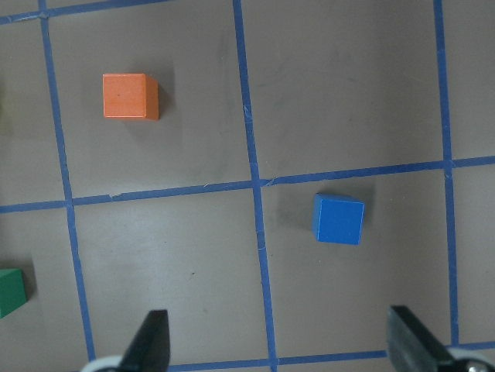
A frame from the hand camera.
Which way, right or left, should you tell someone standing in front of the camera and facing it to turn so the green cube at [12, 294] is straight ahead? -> right
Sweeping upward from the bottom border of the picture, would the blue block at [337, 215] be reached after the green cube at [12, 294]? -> yes
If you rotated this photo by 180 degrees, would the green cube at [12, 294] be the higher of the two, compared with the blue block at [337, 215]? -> yes
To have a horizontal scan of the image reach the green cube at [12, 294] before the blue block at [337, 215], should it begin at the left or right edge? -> left
